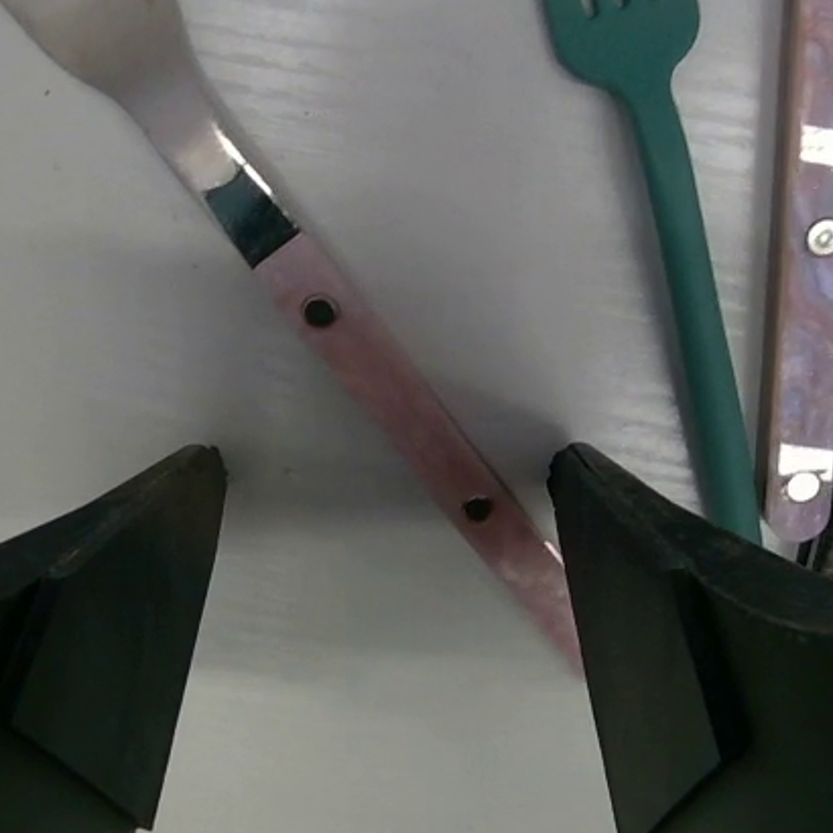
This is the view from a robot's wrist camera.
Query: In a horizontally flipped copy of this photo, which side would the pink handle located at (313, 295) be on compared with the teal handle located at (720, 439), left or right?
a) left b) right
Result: b) right
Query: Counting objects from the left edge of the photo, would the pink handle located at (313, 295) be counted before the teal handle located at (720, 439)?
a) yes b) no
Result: a) yes
